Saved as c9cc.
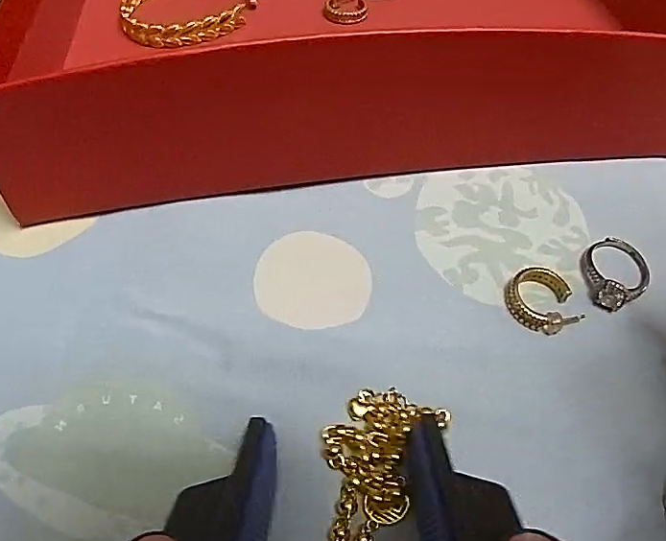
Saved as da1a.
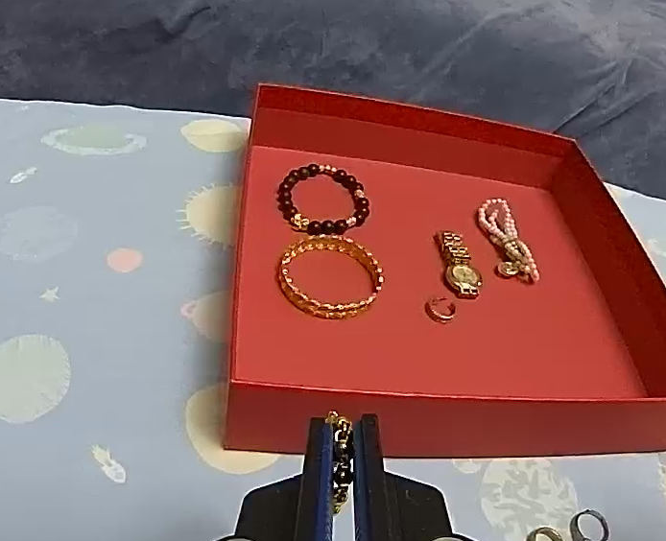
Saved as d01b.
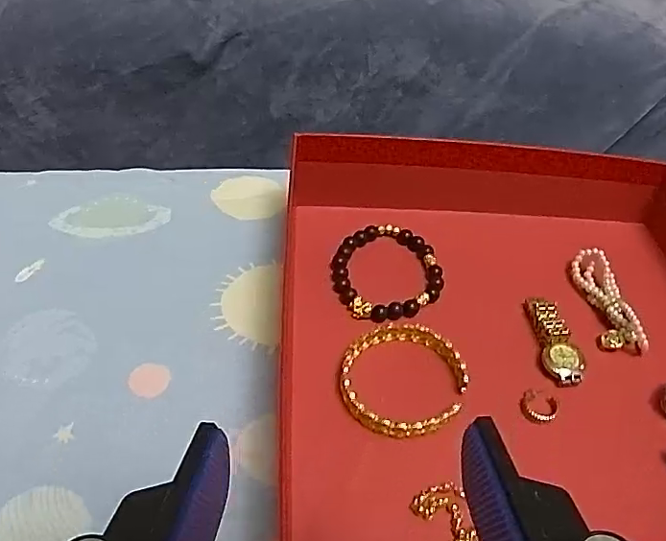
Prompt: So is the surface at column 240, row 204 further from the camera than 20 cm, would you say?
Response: yes

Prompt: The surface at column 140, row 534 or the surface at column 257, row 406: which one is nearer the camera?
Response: the surface at column 140, row 534

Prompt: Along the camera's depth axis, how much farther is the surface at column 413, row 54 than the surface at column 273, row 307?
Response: 43.7 cm

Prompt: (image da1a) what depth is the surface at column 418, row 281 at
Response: 34.0 cm

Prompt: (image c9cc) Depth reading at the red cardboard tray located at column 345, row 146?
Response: 15.6 cm

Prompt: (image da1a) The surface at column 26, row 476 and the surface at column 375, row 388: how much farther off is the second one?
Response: 7.0 cm

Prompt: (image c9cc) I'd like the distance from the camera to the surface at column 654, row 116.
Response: 16.1 cm

